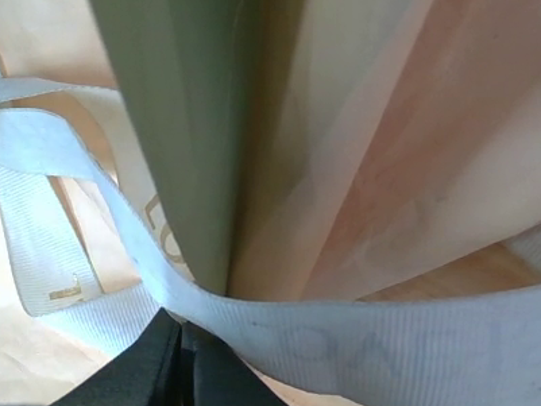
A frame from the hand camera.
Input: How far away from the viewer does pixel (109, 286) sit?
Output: Approx. 0.167 metres.
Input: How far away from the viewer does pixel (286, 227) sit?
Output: Approx. 0.131 metres.
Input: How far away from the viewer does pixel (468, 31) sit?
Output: Approx. 0.116 metres.
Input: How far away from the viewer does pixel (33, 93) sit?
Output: Approx. 0.156 metres.
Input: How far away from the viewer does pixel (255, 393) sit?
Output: Approx. 0.083 metres.
